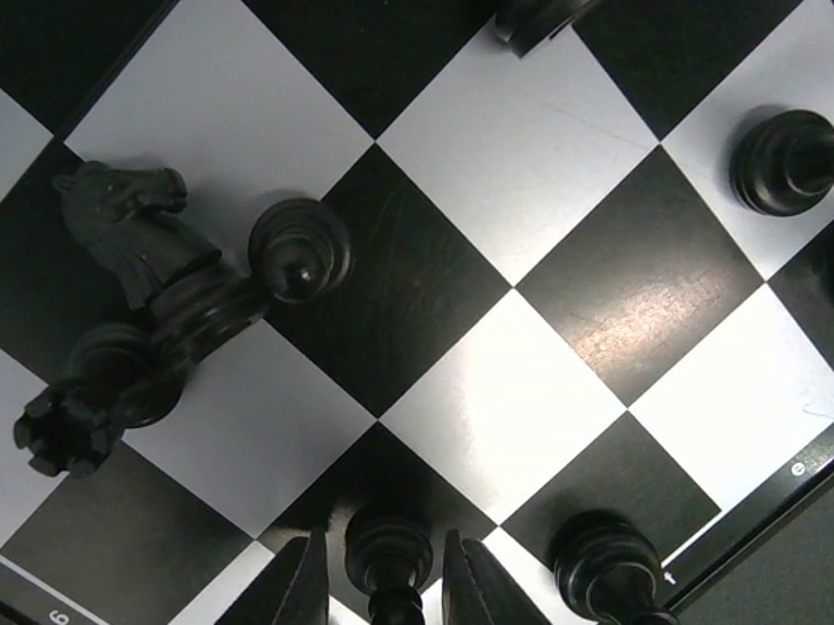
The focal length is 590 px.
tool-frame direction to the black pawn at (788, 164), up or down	up
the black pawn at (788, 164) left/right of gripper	right
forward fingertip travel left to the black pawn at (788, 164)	0.8 inches
